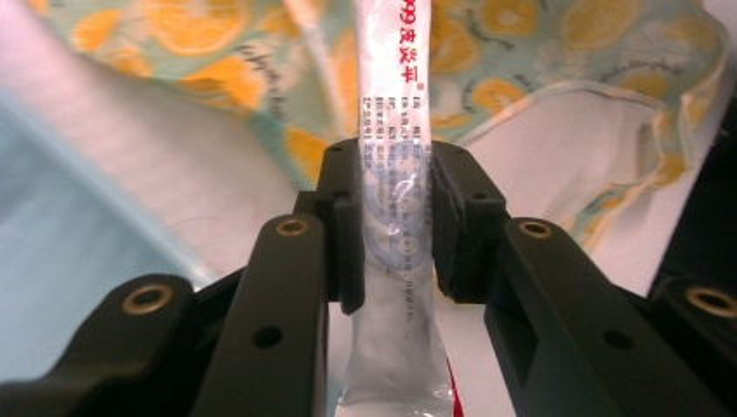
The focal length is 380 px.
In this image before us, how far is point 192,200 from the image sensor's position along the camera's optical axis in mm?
206

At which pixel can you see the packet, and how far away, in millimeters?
(391, 89), 89 millimeters

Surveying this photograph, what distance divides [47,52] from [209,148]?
0.106 metres

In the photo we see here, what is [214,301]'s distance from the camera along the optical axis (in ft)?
0.226

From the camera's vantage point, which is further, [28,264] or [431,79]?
[431,79]

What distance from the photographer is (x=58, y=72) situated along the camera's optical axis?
0.212 m

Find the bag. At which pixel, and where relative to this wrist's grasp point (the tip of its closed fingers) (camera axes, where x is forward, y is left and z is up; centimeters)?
(524,52), offset (16.8, -11.0, 11.0)

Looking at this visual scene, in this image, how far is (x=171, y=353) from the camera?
0.177 ft

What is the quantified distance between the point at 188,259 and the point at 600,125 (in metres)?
0.290

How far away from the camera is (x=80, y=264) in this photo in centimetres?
18.4

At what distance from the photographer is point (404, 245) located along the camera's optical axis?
0.310 feet

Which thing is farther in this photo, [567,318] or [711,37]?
[711,37]

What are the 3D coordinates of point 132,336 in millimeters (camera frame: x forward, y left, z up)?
(53, 33, -18)

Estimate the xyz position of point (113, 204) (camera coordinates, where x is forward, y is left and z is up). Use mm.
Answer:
(197, 134, 3)

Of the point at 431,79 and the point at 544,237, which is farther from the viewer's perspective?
the point at 431,79

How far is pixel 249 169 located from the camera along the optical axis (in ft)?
0.715

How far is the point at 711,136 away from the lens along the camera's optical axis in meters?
0.289

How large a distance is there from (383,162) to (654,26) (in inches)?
10.94
